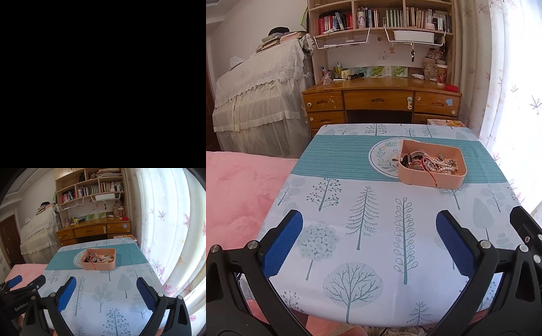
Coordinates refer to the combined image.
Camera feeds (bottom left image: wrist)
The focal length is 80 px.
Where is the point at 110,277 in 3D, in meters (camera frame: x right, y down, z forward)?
(0.027, 0.118, 0.424)

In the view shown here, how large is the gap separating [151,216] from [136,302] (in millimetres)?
642

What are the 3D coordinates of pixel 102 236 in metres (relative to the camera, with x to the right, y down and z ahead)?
(-0.066, -0.376, 1.517)

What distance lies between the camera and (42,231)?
1.406m

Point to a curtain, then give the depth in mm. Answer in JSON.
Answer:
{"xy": [167, 232], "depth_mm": 414}

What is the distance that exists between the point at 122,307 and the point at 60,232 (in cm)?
172.4

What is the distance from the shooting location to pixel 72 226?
5.139 feet

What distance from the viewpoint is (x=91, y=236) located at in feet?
5.050

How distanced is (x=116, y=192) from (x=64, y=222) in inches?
55.95

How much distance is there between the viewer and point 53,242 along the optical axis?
1.537 meters

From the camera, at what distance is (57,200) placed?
136.1 cm

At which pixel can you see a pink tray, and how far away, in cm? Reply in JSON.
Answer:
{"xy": [99, 265], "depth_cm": 45.3}

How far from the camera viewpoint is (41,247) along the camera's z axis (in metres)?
1.506

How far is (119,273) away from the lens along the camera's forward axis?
1.450 ft

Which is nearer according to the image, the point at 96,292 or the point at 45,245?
the point at 96,292

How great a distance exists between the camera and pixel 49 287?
1.269 feet

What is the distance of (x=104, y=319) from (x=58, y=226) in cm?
198.7

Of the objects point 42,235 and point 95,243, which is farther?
point 42,235

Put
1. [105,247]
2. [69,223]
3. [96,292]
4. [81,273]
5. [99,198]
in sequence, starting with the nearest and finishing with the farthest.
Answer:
[96,292] < [81,273] < [105,247] < [99,198] < [69,223]
